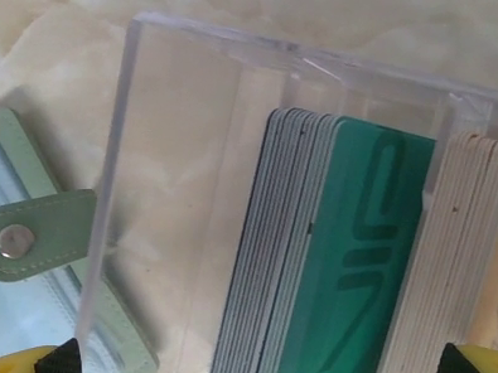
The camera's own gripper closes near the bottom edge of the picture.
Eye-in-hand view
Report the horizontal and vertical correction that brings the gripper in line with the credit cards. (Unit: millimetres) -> Shift it 21mm to the right and 12mm up.
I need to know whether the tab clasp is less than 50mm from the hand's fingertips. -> No.
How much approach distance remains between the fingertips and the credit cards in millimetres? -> Around 21mm to go.
